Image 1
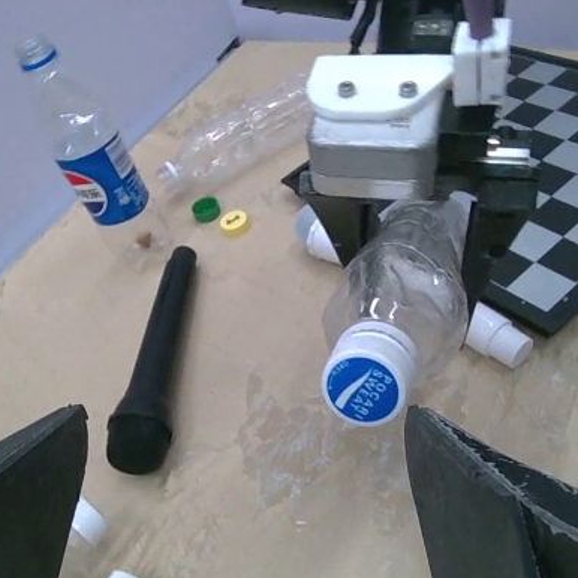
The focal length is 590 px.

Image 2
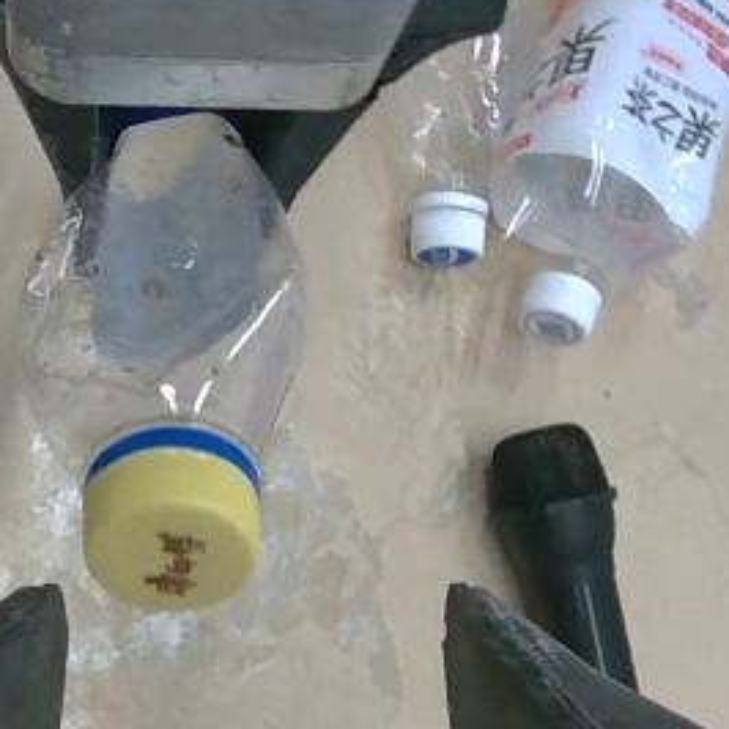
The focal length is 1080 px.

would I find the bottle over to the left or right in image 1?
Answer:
Left.
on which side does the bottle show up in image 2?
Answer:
Left.
